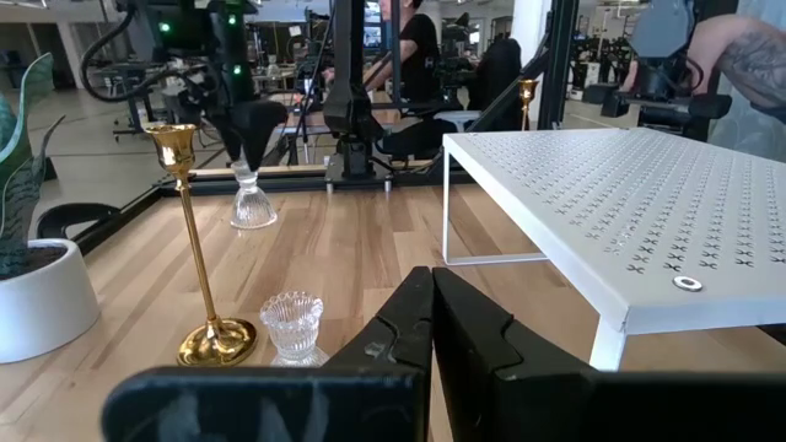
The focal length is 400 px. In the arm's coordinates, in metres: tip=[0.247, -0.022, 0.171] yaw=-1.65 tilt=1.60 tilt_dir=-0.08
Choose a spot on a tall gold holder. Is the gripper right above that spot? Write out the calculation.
Tall gold holder: at (216, 345)
Spot straight below the gripper: below the image
Error right in the image ≈ -0.167 m
Error up in the image ≈ 0.190 m
Image right, in the arm's axes = (cos(yaw), sin(yaw)) = (cos(-1.65), sin(-1.65)) = (-0.079, -0.997)
Image up, in the arm's axes = (-sin(yaw), cos(yaw)) = (0.997, -0.079)
Move = error right * image right + error up * image up = -0.167 * (-0.079, -0.997) + 0.190 * (0.997, -0.079) = (0.203, 0.151) m
Target = tip + move = (0.247, -0.022) + (0.203, 0.151) = (0.450, 0.129) m
Distance to move = sqrt(0.203^2 + 0.151^2) = 0.253 m
Lined up (within 0.02 m)? 0.253 >= 0.02, so no
